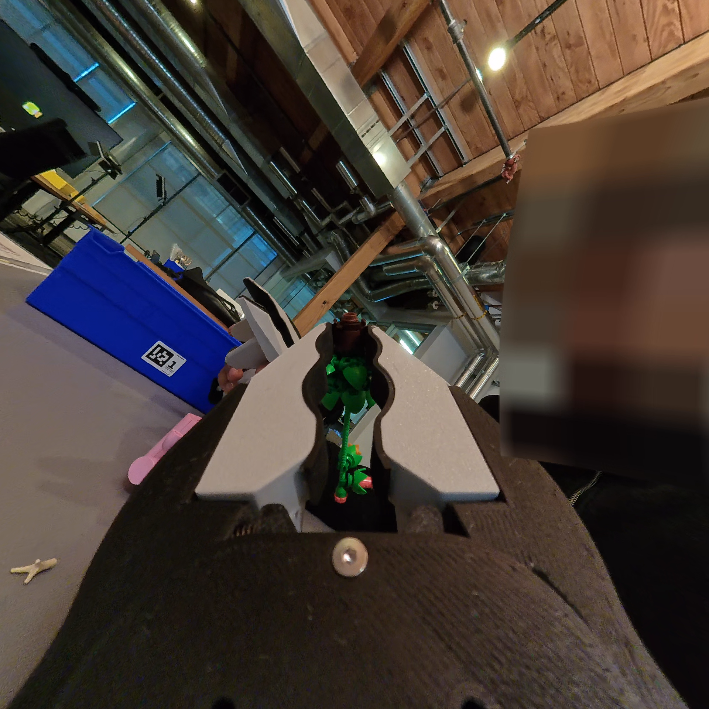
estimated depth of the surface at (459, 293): 2.94 metres
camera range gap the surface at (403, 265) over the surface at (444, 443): 3.19 metres
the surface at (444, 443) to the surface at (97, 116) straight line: 6.82 metres
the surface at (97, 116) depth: 4.43 metres
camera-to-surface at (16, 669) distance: 0.09 metres
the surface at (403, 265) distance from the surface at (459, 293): 0.71 metres
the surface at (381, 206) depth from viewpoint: 3.25 metres
